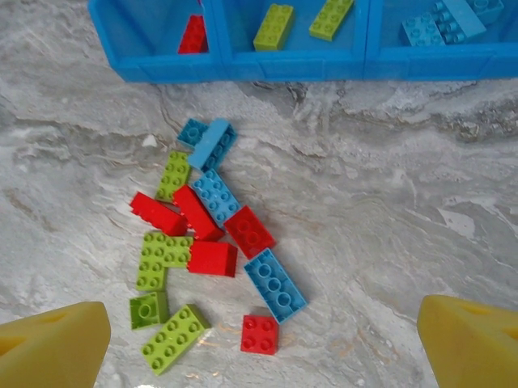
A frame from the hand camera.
Measured from the gripper's fingertips, the farther of the light blue lego at pixel (283, 298) and the lime brick at pixel (180, 331) is the lime brick.
Horizontal side of the fingertips where the red lego at pixel (245, 228) appears: left
